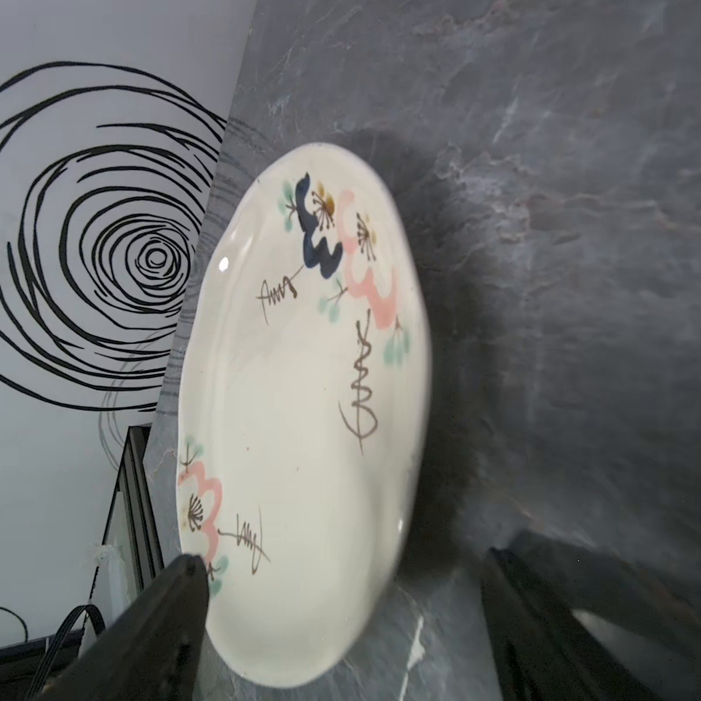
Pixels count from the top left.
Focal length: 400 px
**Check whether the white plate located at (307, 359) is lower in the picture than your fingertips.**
No.

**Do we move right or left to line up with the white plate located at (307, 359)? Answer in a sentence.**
To bring the tool in line with the white plate, nudge it left.

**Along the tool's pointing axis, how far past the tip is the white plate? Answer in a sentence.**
Looking down the gripper's axis, the fingertips are behind the white plate by 8.4 centimeters.

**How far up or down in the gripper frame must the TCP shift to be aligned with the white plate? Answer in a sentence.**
In the gripper's frame, the white plate sits relative to its pointing line, up or down, at 1.0 centimeters up.

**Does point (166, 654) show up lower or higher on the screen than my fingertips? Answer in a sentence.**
In the camera image, point (166, 654) appears lower than the fingertips.

